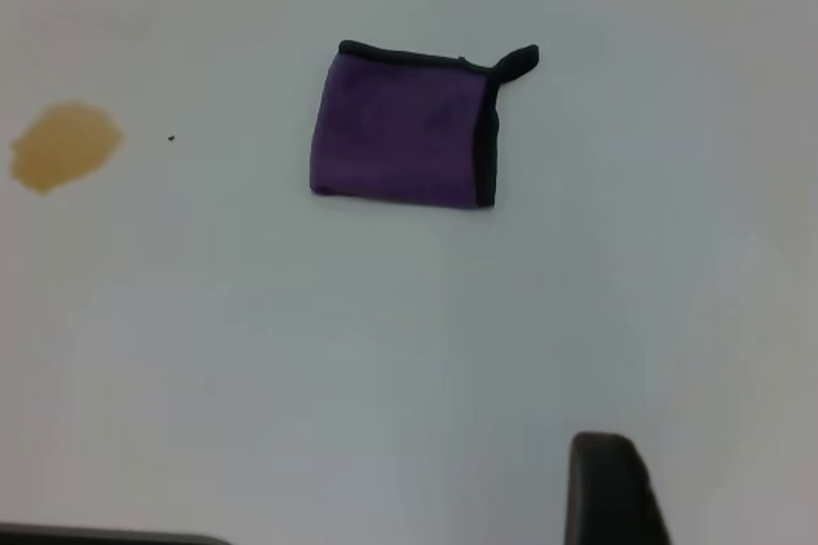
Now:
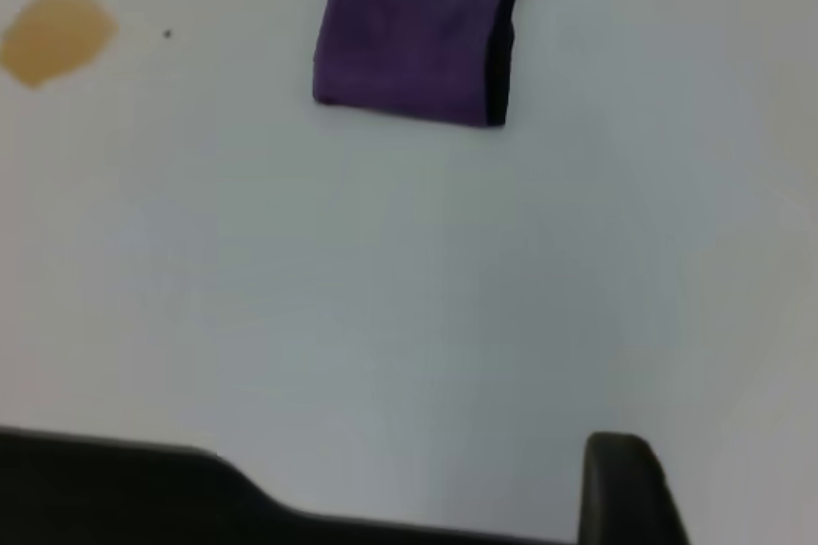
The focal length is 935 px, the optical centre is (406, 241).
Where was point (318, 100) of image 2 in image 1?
[315, 191]
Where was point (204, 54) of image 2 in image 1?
[205, 155]
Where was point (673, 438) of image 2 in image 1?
[682, 501]
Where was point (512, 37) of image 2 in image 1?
[497, 125]
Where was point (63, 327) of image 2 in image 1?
[73, 420]
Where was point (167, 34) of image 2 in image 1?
[170, 139]
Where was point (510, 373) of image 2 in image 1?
[515, 444]
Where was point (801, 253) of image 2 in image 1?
[792, 313]
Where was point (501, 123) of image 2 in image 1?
[490, 204]
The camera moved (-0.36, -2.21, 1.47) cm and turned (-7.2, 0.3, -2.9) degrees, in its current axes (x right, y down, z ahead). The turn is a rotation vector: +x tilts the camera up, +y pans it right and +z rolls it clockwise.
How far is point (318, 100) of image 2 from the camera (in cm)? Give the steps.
In image 1: (315, 191)
Lens distortion: small
Without the rotation = (315, 191) rotated by (7.2, -0.3, 2.9) degrees = (314, 67)
Disparity in y = 67 - 100 = -33 px
Pixels from centre = 67 - 241 = -174 px
Depth = (focal length * move down - pixels from centre * move ahead) / disparity = (935 * (-2.21) - (-174) * 1.47) / (-33) = (-2066.35 - (-255.78)) / (-33) = -1810.57 / (-33) = 54.9 cm
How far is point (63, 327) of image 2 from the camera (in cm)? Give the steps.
In image 1: (73, 420)
Lens distortion: small
Without the rotation = (73, 420) rotated by (7.2, -0.3, 2.9) degrees = (67, 284)
Disparity in y = 284 - 327 = -43 px
Pixels from centre = 284 - 241 = 43 px
Depth = (focal length * move down - pixels from centre * move ahead) / disparity = (935 * (-2.21) - 43 * 1.47) / (-43) = (-2066.35 - 63.21) / (-43) = -2129.56 / (-43) = 49.5 cm
